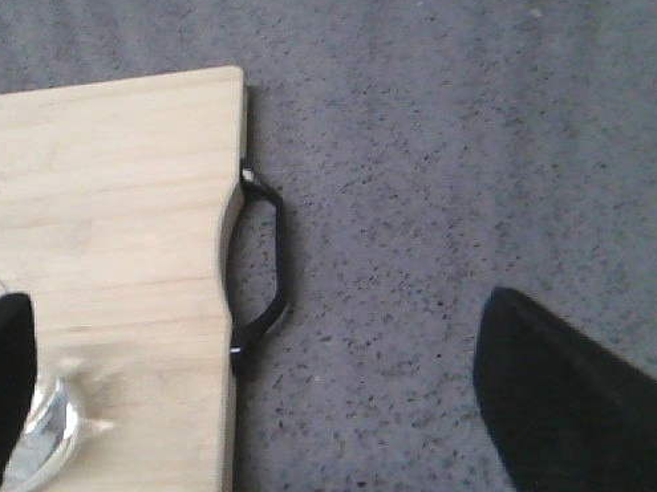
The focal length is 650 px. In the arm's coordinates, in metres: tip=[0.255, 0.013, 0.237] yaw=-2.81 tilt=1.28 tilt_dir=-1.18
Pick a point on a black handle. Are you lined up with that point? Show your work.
Black handle: pixel (248, 336)
Where the gripper would land if lowered straight down: below the image
Gap right in the image ~ -0.028 m
Gap up in the image ~ 0.079 m
Image right, in the arm's axes = (cos(yaw), sin(yaw)) = (cos(-2.81), sin(-2.81)) = (-0.946, -0.326)
Image up, in the arm's axes = (-sin(yaw), cos(yaw)) = (0.326, -0.946)
Move = gap right * image right + gap up * image up = -0.028 * (-0.946, -0.326) + 0.079 * (0.326, -0.946) = (0.052, -0.066) m
New position = tip + move = (0.255, 0.013) + (0.052, -0.066) = (0.307, -0.053) m
Length of the move = sqrt(0.052**2 + (-0.066)**2) = 0.084 m
Lined up (within 0.02 m)? 0.084 >= 0.02, so no
